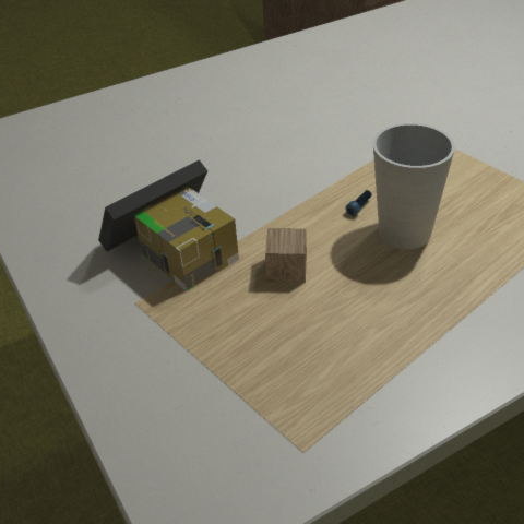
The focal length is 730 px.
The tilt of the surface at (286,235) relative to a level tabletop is 0°.
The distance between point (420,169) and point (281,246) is 0.149 metres.
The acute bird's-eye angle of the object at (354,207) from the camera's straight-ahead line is 40°.
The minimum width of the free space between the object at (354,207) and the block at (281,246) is 0.082 metres.
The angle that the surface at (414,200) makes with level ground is 84°.
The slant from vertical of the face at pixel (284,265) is 0°.
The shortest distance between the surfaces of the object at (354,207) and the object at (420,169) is 0.027 metres.
